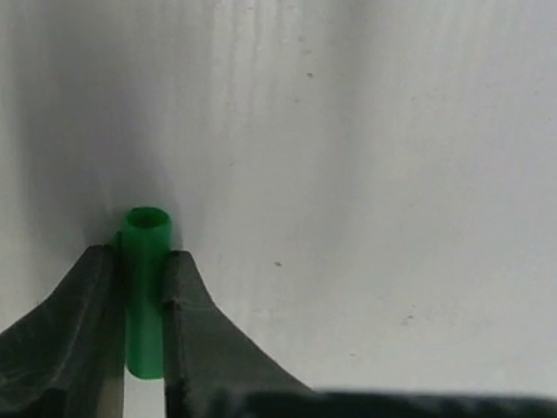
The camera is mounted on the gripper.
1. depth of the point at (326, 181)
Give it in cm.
15.2 cm
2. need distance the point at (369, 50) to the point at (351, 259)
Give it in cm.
5.2 cm
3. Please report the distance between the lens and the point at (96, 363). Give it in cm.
8.1 cm
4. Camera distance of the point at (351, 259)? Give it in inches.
6.5 in
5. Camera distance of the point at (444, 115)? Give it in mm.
152 mm
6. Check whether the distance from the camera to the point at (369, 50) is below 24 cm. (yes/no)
Yes
